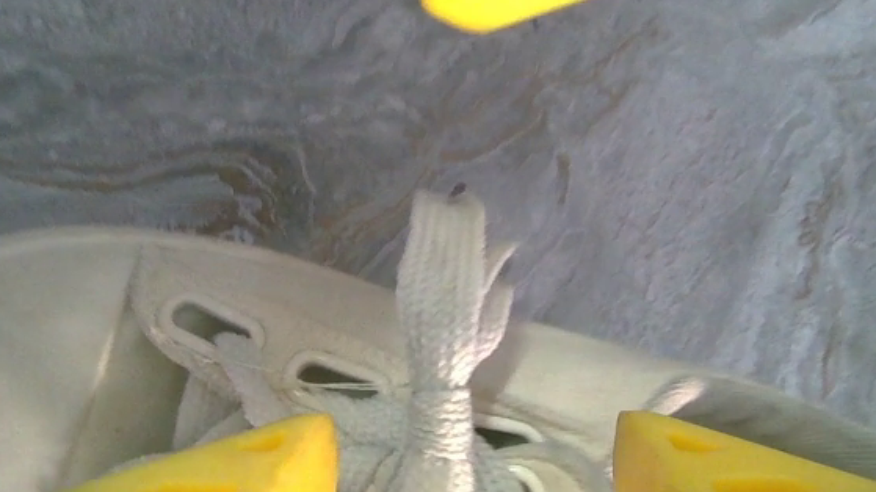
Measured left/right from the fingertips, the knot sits 0.006 meters to the left.
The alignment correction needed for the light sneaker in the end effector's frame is 0.001 meters to the right and 0.021 meters down.
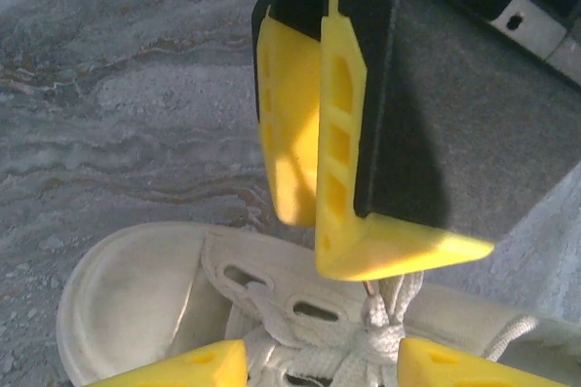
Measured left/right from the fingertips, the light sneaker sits 0.058 meters to the left.
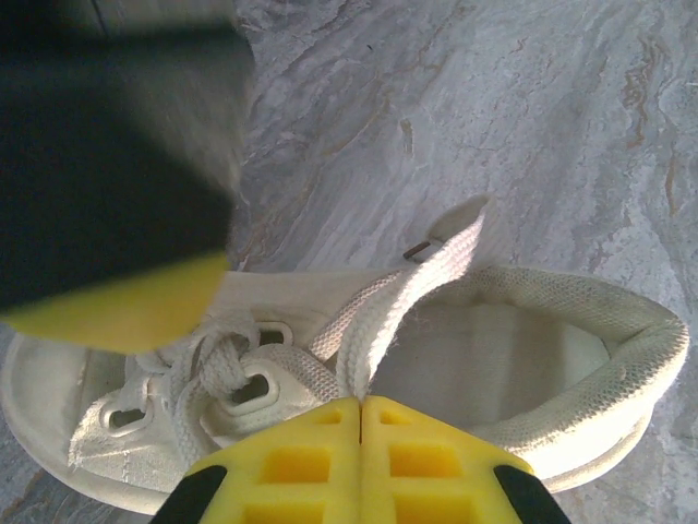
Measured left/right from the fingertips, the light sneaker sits 0.053 meters to the right.
